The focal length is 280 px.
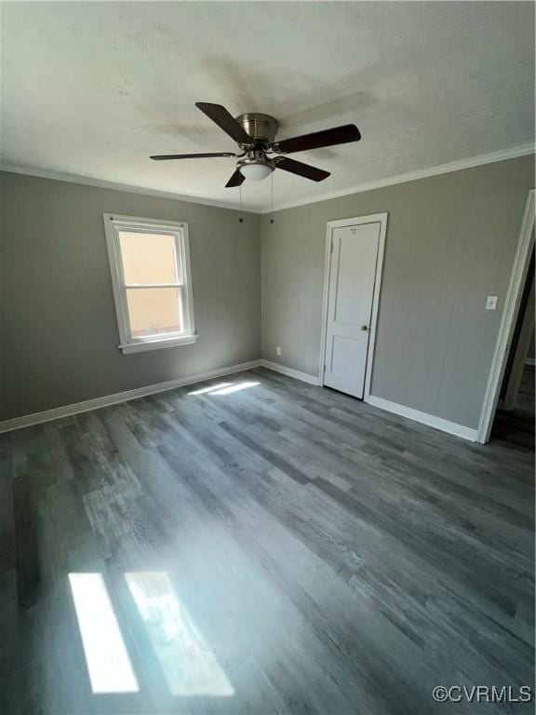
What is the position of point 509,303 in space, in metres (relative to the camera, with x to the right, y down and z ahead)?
(2.05, -0.46, 2.37)

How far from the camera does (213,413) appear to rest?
3.23 m

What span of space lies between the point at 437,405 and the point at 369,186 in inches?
97.3

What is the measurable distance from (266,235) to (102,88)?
3028mm

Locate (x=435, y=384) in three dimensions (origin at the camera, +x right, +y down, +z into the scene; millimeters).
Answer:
(1746, 277, 2908)

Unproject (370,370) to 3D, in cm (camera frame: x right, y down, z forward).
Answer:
(126, 15, 341)

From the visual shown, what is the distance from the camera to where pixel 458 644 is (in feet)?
4.01

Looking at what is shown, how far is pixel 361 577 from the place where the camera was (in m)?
1.49

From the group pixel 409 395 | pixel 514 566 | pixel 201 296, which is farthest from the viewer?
pixel 201 296

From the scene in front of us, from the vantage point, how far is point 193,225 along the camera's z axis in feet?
12.2

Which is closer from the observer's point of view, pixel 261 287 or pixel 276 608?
pixel 276 608

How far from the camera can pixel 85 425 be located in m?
2.95

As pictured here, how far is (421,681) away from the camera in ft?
3.63

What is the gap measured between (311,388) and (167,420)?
77.9 inches

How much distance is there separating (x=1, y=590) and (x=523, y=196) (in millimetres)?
4246

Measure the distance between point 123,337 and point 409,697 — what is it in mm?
3642

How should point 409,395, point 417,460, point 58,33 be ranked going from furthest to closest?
point 409,395 → point 417,460 → point 58,33

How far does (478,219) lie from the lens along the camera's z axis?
2424 millimetres

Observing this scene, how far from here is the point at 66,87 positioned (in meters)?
1.51

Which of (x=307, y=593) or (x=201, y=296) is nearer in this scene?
(x=307, y=593)

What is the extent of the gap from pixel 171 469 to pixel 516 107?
3.37 metres

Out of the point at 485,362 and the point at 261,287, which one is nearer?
the point at 485,362

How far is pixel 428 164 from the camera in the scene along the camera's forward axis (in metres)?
2.51
